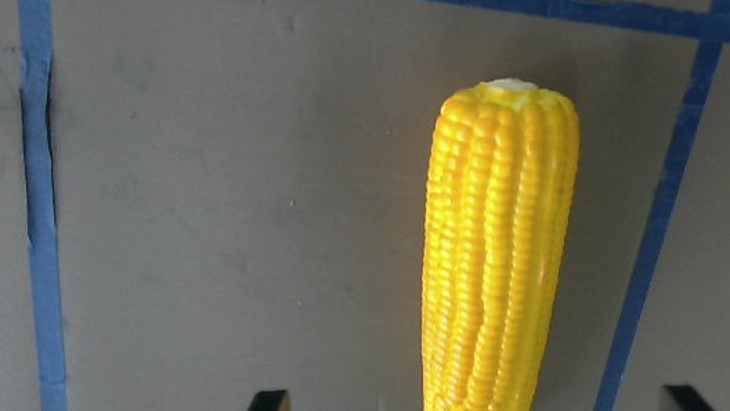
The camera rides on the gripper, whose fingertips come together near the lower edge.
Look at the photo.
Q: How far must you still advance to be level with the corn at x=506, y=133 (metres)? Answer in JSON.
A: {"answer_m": 0.048}
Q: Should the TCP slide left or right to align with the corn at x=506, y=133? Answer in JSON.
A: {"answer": "right"}
